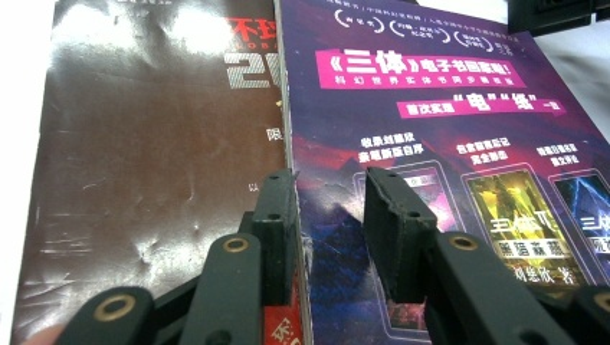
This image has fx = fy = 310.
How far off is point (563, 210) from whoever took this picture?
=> 5.0 inches.
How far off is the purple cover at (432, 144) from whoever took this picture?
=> 5.2 inches.
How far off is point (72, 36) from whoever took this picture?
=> 5.2 inches.
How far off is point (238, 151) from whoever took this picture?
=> 4.8 inches.
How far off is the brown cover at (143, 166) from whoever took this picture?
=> 4.3 inches.
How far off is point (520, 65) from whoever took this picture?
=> 7.5 inches.
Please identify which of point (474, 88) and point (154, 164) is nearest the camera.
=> Point (154, 164).
